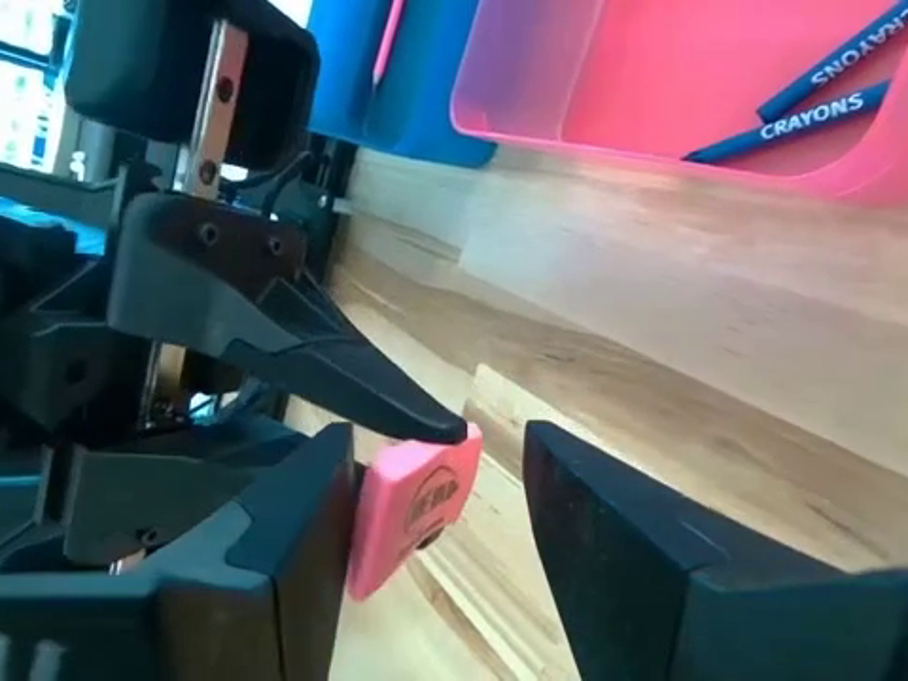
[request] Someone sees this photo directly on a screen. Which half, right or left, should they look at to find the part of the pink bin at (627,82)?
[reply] right
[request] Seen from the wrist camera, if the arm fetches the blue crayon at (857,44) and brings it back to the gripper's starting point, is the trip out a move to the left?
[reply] no
